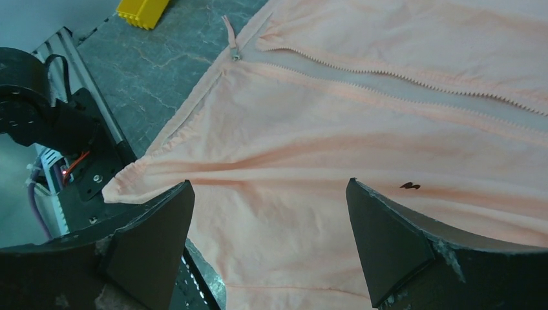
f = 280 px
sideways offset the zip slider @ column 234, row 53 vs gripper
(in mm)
Approximately 50 millimeters left.
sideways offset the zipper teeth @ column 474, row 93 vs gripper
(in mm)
Approximately 194 millimeters right.
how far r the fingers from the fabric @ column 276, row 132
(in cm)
It's 16.7 centimeters.
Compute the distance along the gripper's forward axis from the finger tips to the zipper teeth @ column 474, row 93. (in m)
Approximately 0.131 meters.
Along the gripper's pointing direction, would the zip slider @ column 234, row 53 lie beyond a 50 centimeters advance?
no
